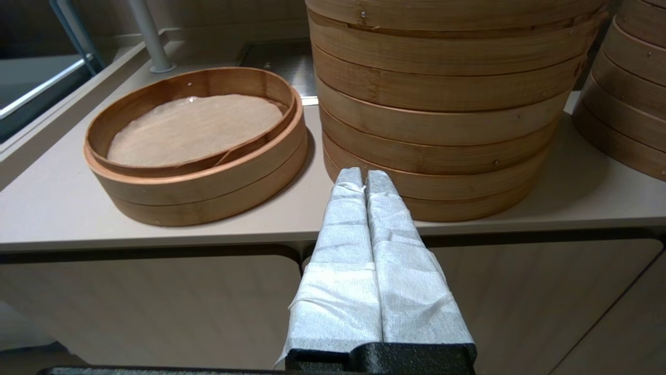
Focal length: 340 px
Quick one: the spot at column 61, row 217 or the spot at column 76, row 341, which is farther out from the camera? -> The spot at column 76, row 341
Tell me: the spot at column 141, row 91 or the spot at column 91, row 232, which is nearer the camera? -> The spot at column 91, row 232
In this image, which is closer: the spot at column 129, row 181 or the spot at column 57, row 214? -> The spot at column 129, row 181
